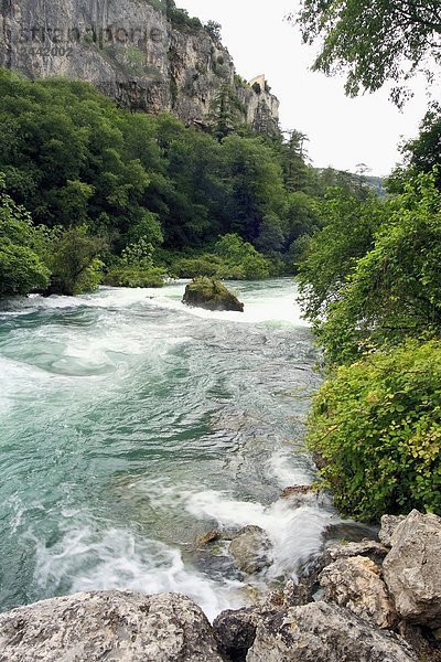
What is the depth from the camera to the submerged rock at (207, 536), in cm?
444.7
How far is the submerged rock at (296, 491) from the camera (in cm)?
512.5
